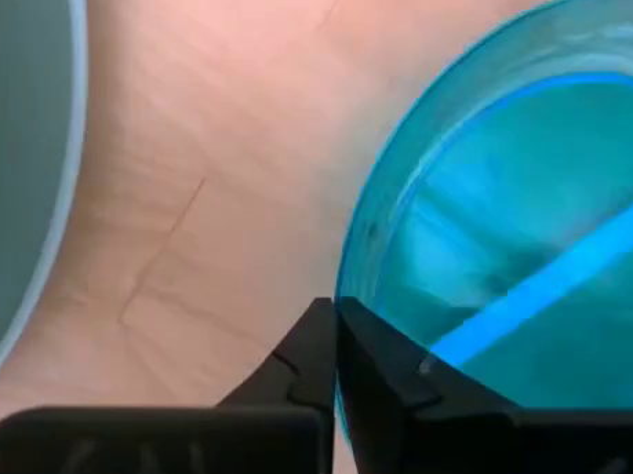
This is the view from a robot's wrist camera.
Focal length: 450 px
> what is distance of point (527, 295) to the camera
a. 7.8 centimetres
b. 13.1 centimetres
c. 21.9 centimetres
b.
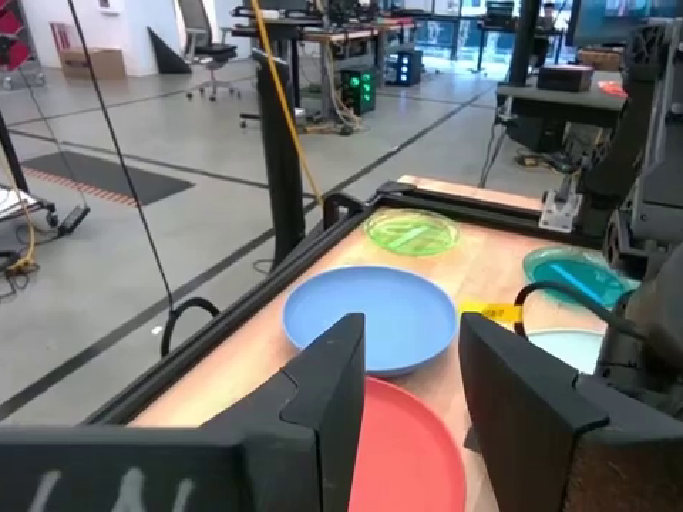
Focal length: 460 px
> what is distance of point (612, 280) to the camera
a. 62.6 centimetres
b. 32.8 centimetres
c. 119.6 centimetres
a.
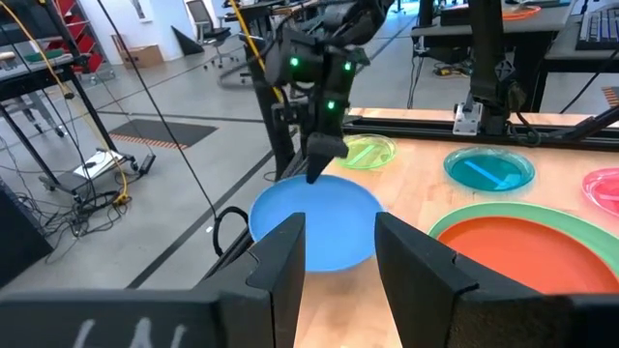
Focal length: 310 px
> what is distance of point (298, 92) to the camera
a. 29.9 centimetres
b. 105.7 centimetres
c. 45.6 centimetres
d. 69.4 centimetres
c.
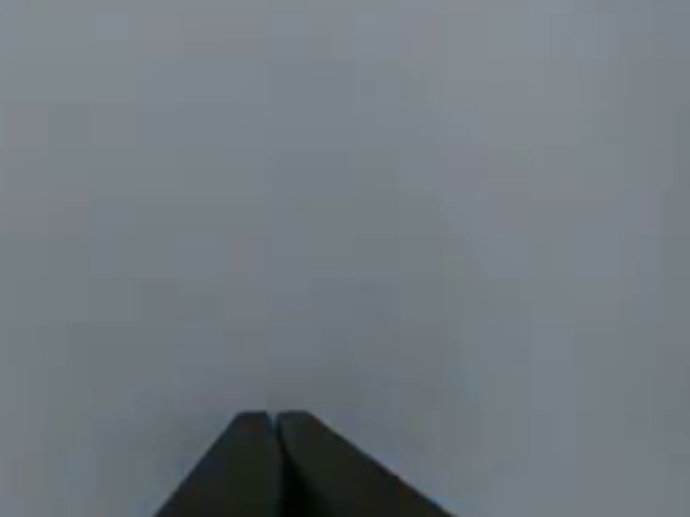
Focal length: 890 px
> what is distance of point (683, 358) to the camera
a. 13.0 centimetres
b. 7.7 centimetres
a.
